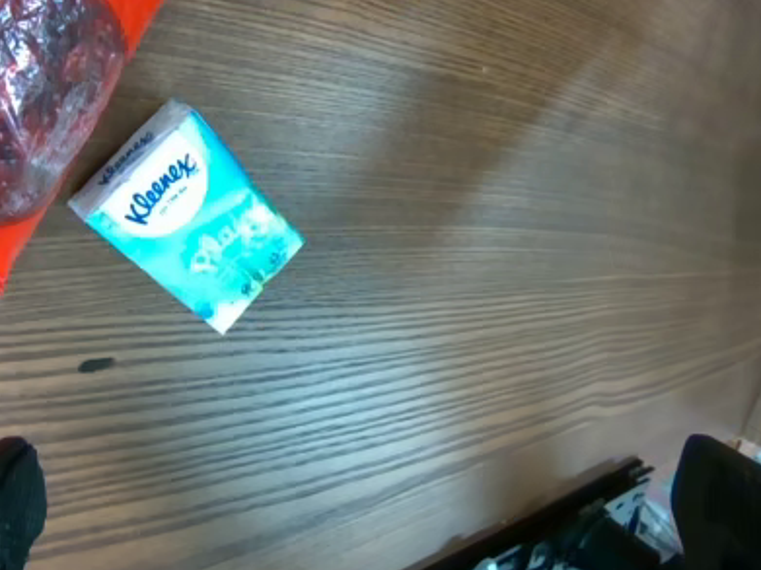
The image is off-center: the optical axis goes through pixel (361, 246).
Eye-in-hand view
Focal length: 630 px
- Please state where the teal tissue pack is relative to the camera as three numbers (x, y, z) in inches, using axes x right, y down, z forward.
= (-2.4, -0.6, 8.3)
